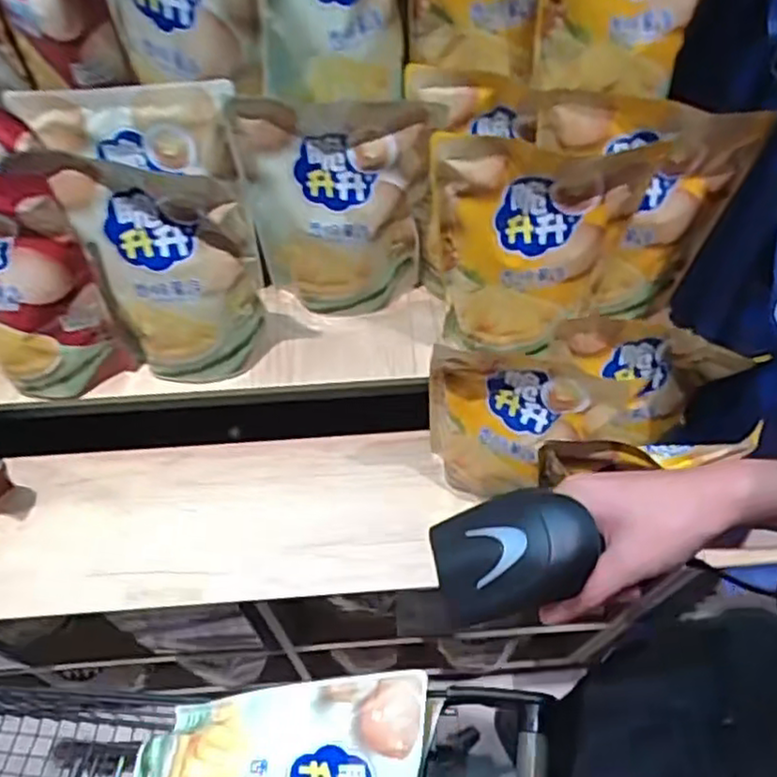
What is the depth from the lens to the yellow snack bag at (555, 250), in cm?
67.2
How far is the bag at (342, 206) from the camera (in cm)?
70.6
